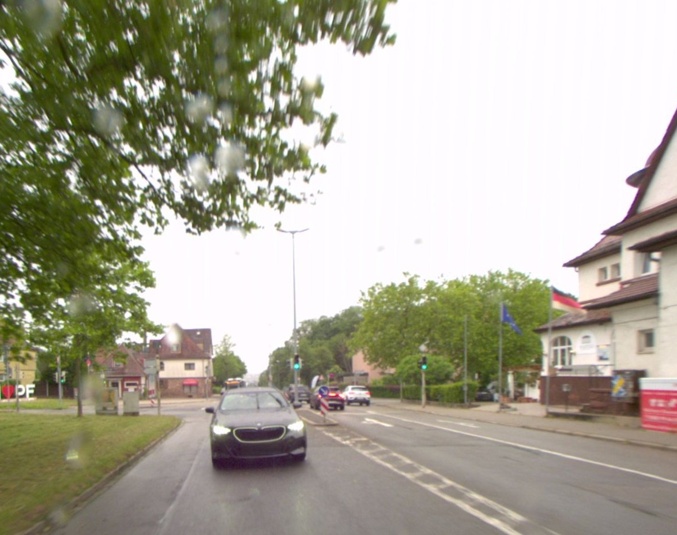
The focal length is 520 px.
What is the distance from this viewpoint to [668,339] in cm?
1651

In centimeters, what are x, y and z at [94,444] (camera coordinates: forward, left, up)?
(1236, 645, -451)

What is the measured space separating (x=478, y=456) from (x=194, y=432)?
10905 mm

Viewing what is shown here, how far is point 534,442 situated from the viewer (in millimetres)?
13879

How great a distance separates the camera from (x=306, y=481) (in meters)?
8.36

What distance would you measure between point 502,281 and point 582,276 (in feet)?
56.9

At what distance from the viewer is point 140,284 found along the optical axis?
22373 millimetres

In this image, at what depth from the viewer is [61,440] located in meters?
12.8

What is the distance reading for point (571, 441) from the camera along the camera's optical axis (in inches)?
574

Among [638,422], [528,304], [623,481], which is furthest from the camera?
[528,304]

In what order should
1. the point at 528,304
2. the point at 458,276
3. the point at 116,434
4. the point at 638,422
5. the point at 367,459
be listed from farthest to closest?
the point at 458,276 > the point at 528,304 > the point at 638,422 > the point at 116,434 > the point at 367,459

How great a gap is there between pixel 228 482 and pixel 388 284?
38.2 meters

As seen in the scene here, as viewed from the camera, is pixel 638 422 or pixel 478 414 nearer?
pixel 638 422

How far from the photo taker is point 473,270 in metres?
54.1

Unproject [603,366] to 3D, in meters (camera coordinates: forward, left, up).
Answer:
(28.43, -12.82, -5.17)

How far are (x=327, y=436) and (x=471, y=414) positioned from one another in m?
12.8

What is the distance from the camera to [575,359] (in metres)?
30.7

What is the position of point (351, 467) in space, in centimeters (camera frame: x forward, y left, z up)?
(961, -23, -375)

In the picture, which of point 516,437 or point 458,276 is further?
point 458,276

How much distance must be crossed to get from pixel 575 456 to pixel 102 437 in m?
12.2

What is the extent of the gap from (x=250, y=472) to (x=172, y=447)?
17.7ft

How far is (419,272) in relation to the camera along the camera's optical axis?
46.7 meters

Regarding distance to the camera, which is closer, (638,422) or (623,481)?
(623,481)
